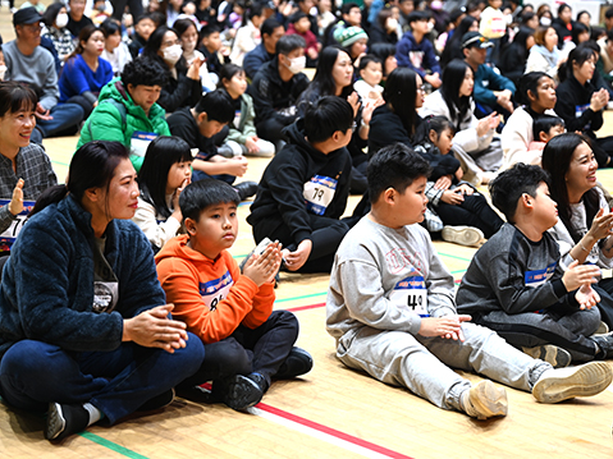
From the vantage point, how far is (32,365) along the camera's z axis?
2.64 meters

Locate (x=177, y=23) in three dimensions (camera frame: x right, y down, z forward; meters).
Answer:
(-1.36, -2.17, 9.08)

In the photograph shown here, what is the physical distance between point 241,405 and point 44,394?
2.21ft

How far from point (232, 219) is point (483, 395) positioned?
1.10 meters

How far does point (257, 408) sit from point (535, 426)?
962 millimetres

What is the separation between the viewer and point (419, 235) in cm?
354

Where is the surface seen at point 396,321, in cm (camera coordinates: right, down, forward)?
(34, 35, 327)

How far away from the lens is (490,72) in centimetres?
987

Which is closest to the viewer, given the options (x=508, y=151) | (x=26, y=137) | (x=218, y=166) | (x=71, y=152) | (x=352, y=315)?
(x=352, y=315)

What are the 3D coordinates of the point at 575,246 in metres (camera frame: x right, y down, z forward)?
(1.20, 0.07, 3.84)

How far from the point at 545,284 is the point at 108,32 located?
299 inches

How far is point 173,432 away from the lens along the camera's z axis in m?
2.82

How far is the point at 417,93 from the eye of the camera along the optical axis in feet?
19.9

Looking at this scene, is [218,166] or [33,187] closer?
[33,187]

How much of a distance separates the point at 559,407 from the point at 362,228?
100 cm

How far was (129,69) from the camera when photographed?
5.42 m

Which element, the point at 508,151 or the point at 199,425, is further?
the point at 508,151

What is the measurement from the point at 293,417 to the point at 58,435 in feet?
2.58

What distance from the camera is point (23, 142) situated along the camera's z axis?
399 centimetres

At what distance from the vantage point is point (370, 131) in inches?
242

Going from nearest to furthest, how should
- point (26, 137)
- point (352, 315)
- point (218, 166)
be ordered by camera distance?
point (352, 315)
point (26, 137)
point (218, 166)

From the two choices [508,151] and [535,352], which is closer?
[535,352]

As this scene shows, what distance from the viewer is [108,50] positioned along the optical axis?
10007 millimetres
